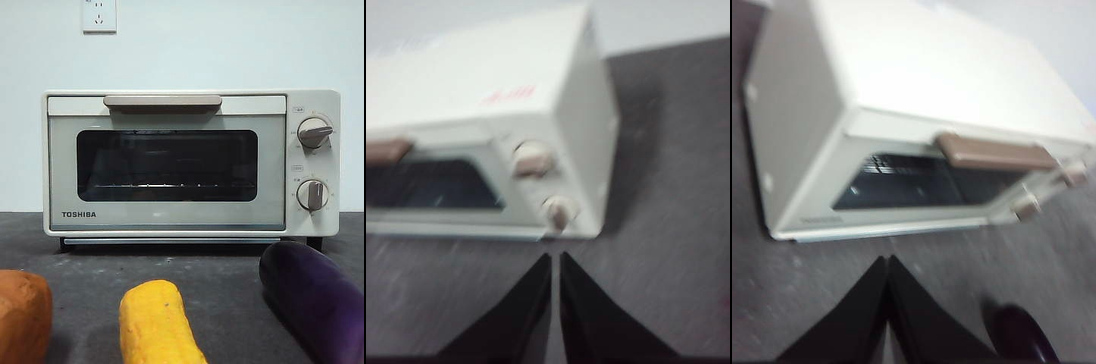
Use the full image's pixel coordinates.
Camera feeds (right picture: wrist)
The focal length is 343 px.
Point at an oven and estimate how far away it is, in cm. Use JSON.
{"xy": [889, 114], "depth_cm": 22.4}
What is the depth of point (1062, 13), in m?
0.749
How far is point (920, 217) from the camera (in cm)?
40.3
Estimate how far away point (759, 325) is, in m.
0.298
